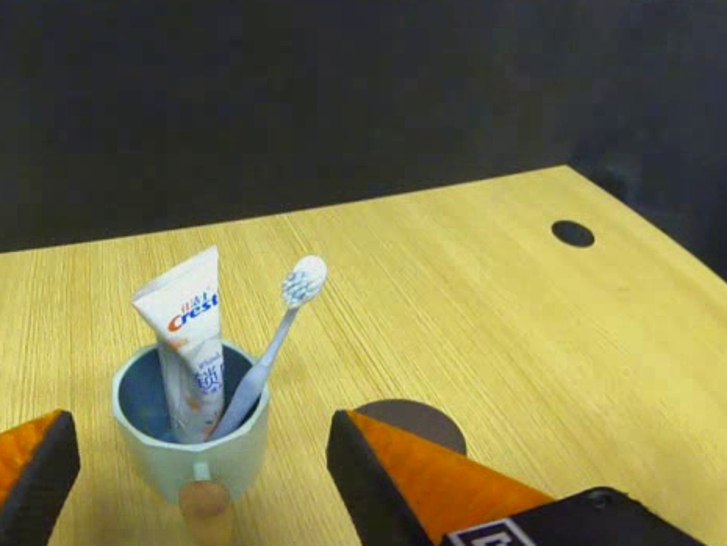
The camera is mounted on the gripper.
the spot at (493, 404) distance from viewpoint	15 in
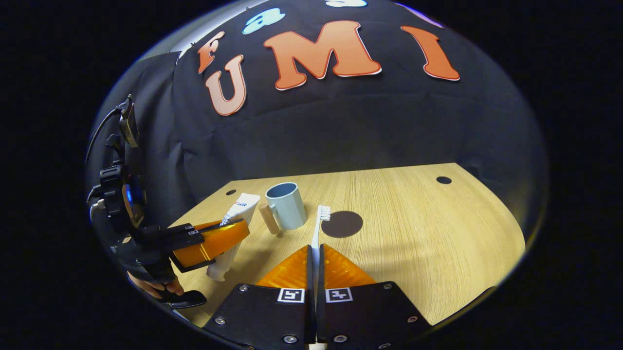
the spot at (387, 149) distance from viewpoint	19 in
